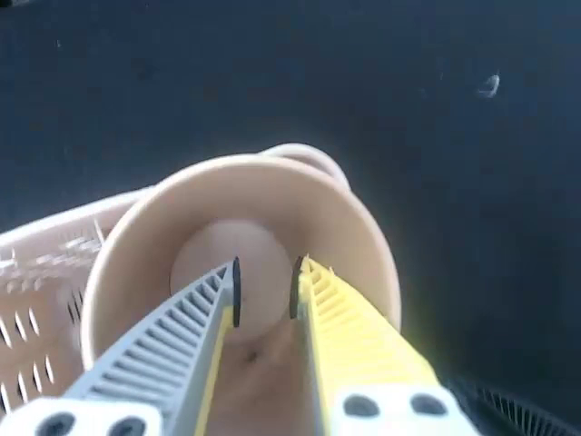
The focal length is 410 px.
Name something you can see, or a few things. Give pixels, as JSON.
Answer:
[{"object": "tan paper cup", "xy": [349, 228]}]

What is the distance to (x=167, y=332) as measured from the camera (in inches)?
3.75

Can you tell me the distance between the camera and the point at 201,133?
305 millimetres

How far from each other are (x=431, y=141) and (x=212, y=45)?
0.188 metres

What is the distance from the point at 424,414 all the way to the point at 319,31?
1.055ft

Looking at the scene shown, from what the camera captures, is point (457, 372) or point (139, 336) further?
point (457, 372)

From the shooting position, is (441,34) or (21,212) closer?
(21,212)

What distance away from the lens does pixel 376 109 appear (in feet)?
1.076

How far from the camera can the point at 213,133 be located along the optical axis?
12.06 inches

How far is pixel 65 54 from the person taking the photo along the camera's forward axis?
0.309 meters

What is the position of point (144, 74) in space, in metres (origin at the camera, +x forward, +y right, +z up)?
(0.312, -0.102, 0.104)

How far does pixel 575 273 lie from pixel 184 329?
1.076ft

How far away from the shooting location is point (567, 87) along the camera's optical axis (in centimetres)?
35.4

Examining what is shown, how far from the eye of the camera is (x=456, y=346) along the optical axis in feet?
0.948

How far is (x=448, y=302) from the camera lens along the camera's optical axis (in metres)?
0.296

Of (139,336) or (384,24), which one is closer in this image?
(139,336)

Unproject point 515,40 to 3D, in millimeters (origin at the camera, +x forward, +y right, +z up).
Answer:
(360, 204, 150)

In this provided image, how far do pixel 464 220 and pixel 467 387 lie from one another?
118mm
